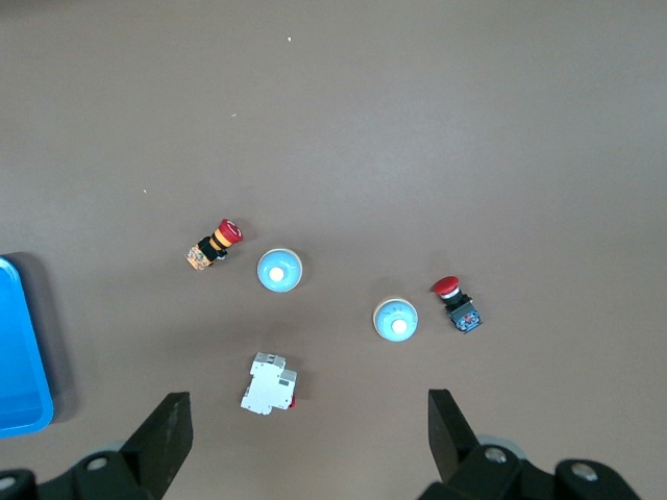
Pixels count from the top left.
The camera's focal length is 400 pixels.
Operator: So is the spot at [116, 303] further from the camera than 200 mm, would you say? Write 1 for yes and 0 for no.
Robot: 1
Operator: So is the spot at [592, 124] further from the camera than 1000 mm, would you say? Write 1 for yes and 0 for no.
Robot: 0
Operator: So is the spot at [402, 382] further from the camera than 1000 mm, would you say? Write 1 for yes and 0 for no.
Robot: 0
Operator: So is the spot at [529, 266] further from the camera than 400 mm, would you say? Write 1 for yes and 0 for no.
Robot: 1
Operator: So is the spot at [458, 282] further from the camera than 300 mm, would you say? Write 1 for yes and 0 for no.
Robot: 1
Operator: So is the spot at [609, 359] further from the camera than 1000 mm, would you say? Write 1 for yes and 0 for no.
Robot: 0
